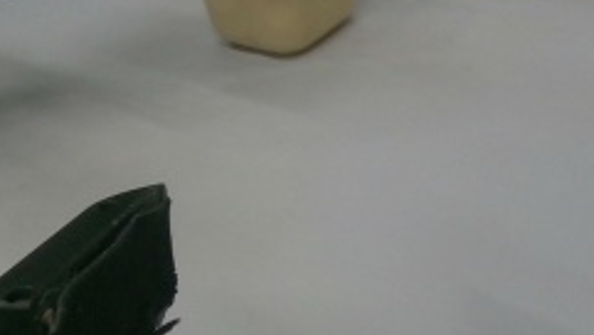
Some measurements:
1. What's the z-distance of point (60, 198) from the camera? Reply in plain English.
The depth is 28.1 cm.
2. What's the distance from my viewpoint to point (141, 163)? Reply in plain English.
Looks like 29.2 cm.
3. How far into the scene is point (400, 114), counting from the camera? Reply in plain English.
I'd estimate 28.5 cm.
